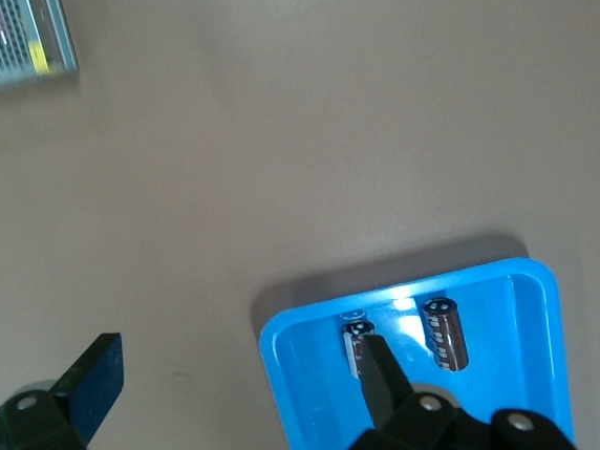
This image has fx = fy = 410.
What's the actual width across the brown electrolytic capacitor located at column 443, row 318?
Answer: I'd put it at 2.8cm.
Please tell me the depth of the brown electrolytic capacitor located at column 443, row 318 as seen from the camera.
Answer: Looks like 35.6cm.
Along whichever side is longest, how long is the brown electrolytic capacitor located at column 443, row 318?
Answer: Estimated 6.6cm.
